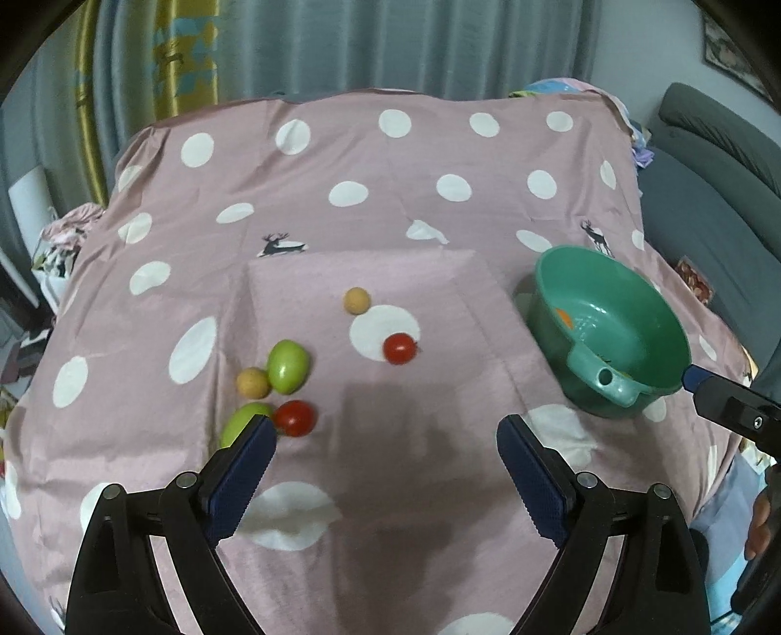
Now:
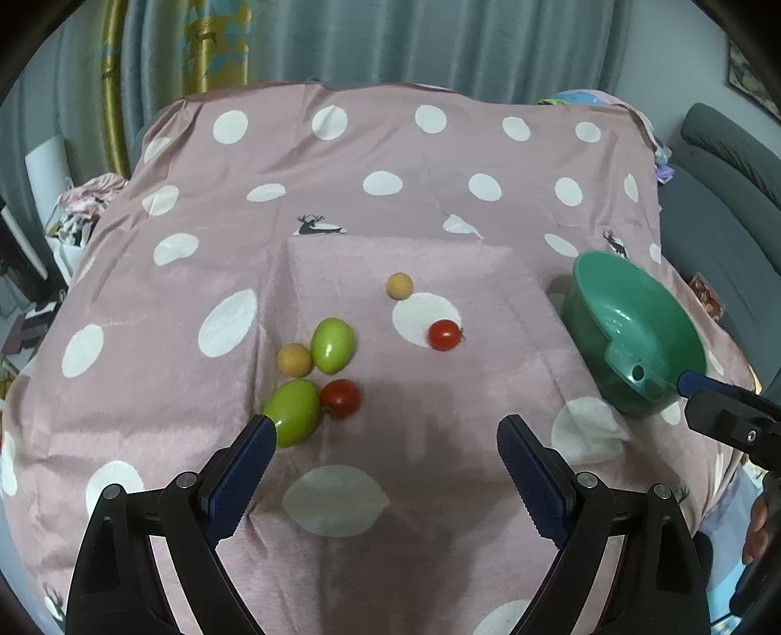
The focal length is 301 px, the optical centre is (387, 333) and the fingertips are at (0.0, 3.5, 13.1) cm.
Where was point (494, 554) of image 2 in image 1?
[466, 565]
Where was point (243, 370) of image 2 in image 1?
[204, 397]
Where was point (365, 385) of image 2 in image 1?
[320, 404]
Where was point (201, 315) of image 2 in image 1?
[171, 343]
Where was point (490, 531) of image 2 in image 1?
[460, 543]
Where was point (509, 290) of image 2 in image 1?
[471, 296]
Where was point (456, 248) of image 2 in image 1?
[415, 256]
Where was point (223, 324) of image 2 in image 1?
[189, 351]
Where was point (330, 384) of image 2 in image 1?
[283, 405]
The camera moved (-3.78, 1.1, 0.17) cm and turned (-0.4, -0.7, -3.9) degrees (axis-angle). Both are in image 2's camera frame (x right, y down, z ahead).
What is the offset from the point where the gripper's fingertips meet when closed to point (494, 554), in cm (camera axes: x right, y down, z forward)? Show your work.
In image 1: (466, 565)
Lens distortion: too large to triangulate
Depth ~ 13.8 cm
Right of the camera ~ 6.4 cm
Down from the camera ~ 13.4 cm
From the fingertips = (right, down, depth) - fingertips = (6.4, 13.4, 13.8) - (0.0, 3.5, 13.1) = (6.4, 9.9, 0.7) cm
If I closed now, would that point be between the fingertips? no
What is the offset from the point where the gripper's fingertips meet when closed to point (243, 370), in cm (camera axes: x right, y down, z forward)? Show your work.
In image 1: (204, 397)
Lens distortion: too large to triangulate
Depth ~ 19.6 cm
Right of the camera ~ -10.3 cm
Down from the camera ~ 2.7 cm
From the fingertips = (right, down, depth) - fingertips = (-10.3, 2.7, 19.6) - (0.0, 3.5, 13.1) = (-10.3, -0.8, 6.5) cm
If I closed now, would that point be between the fingertips? no
